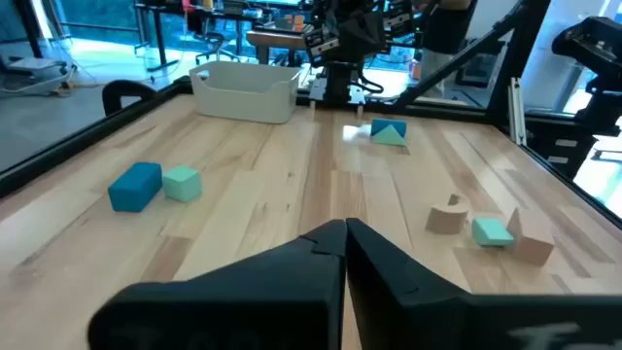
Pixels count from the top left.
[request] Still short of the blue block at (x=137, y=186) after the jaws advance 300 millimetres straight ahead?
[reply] no
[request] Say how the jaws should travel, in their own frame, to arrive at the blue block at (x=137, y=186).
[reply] 20 centimetres to the left / 7 centimetres down / 21 centimetres forward
